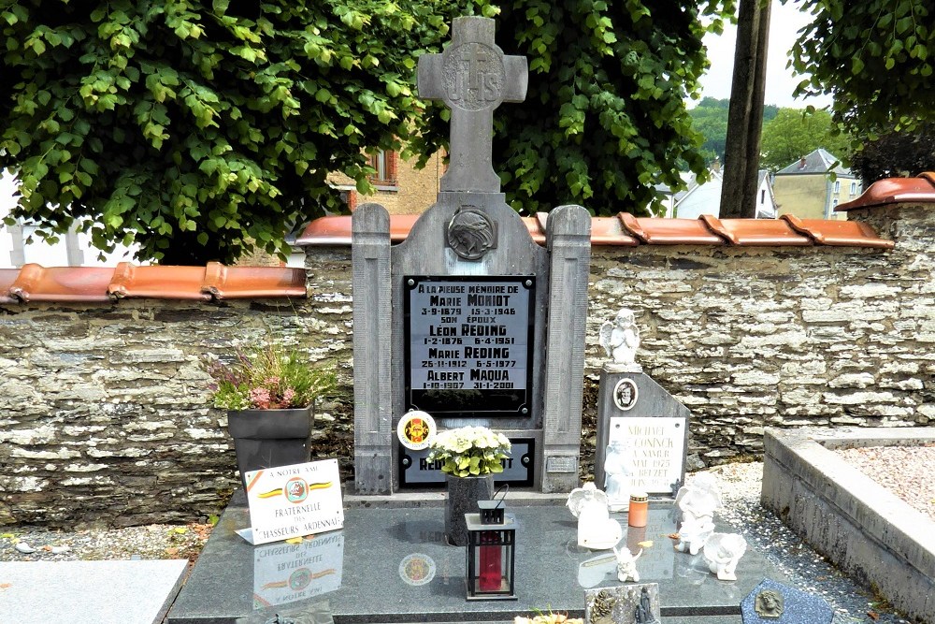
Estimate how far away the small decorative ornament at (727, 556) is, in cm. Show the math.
Endpoints: (724, 533), (724, 580)
Physical size ≈ 23.8 cm
Apparent size = 580 − 533 = 47 px
Focal length ≈ 680 px
Distance from the camera = focal length × physical size ÷ apparent size = 680 × 23.8 ÷ 47 = 344.3 cm
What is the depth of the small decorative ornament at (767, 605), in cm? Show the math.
Endpoints: (754, 604), (784, 604)
Physical size ≈ 11.7 cm
Apparent size = 784 − 754 = 30 px
Distance from the camera = focal length × physical size ÷ apparent size = 680 × 11.7 ÷ 30 = 265.2 cm
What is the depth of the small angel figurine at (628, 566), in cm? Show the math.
Endpoints: (626, 546), (626, 582)
Physical size ≈ 17.3 cm
Apparent size = 582 − 546 = 36 px
Distance from the camera = focal length × physical size ÷ apparent size = 680 × 17.3 ÷ 36 = 326.8 cm
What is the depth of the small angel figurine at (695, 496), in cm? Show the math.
Endpoints: (698, 472), (698, 518)
Physical size ≈ 25.1 cm
Apparent size = 518 − 472 = 46 px
Distance from the camera = focal length × physical size ÷ apparent size = 680 × 25.1 ÷ 46 = 371.0 cm
